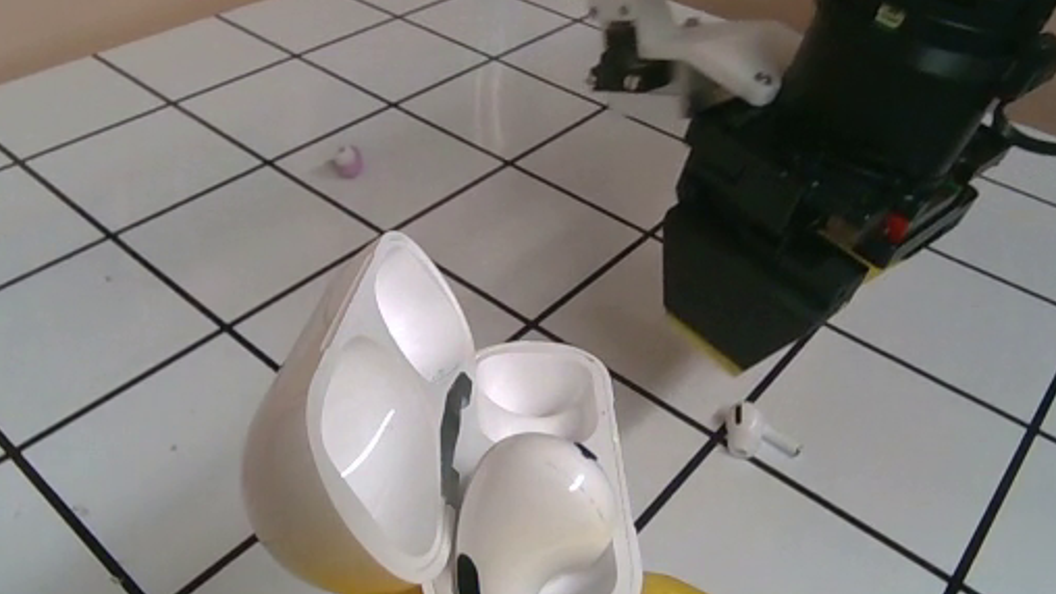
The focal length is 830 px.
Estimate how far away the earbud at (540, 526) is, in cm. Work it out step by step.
True span ≈ 1.5 cm
Endpoints: (458, 526), (612, 526)
Span in the image = 612 - 458 = 154 px
Distance from the camera = focal length · true span / span in the image = 830 · 1.5 / 154 = 8.1 cm
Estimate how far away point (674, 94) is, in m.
0.286
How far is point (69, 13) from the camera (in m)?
0.557
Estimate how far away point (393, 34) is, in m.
0.616
